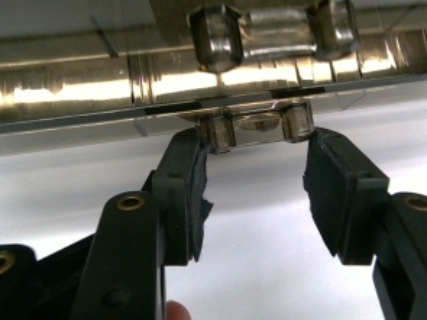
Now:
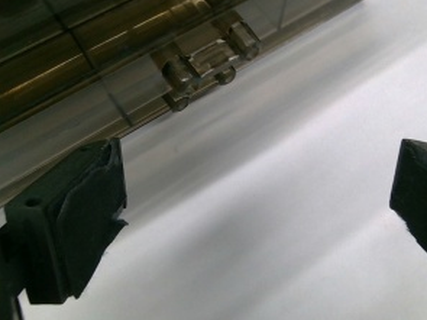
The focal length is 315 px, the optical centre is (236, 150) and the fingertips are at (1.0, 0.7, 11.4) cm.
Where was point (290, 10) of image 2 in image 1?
[361, 101]
